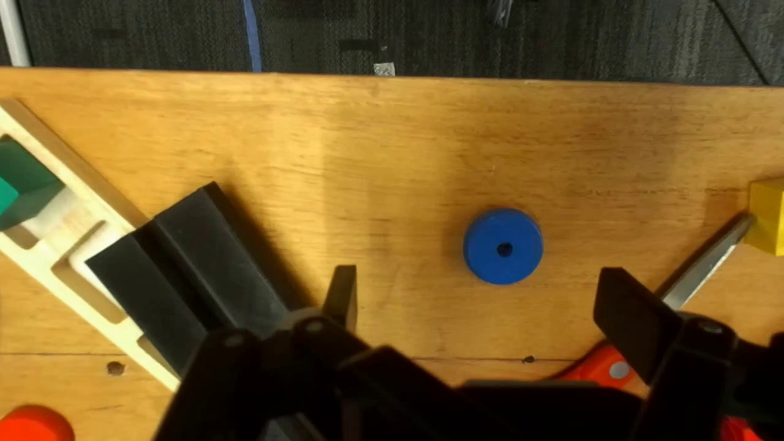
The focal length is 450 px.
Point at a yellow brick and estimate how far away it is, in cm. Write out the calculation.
Pixel: (766, 190)
Edges: (764, 180), (764, 251)
Apparent size = 251 − 180 = 71 px
Real size ≈ 3.4 cm
Distance from the camera = focal length × real size / apparent size = 450 × 3.4 / 71 = 21.5 cm
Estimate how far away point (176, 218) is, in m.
0.192
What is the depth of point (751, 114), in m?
0.208
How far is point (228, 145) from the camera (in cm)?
21.1
